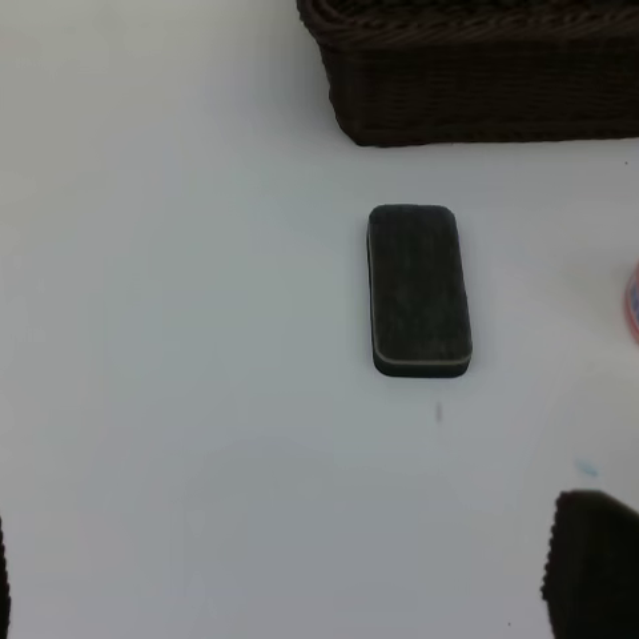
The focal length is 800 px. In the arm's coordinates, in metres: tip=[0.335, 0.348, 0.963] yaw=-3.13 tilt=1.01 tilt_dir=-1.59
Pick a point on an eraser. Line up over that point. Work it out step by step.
Eraser: at (420, 288)
Where the gripper would land: below the picture
Offset right in the picture ≈ 0.098 m
Offset up in the picture ≈ 0.219 m
Picture right, in the arm's axes = (cos(yaw), sin(yaw)) = (cos(-3.13), sin(-3.13)) = (-1.000, -0.012)
Picture up, in the arm's axes = (-sin(yaw), cos(yaw)) = (0.012, -1.000)
Move = offset right × picture right + offset up × picture up = 0.098 × (-1.000, -0.012) + 0.219 × (0.012, -1.000) = (-0.095, -0.220) m
Target = tip + move = (0.335, 0.348) + (-0.095, -0.220) = (0.240, 0.128) m
Distance to move = √((-0.095)² + (-0.220)²) = 0.240 m
Lined up before moving (within 0.02 m)? 0.240 ≥ 0.02, so no
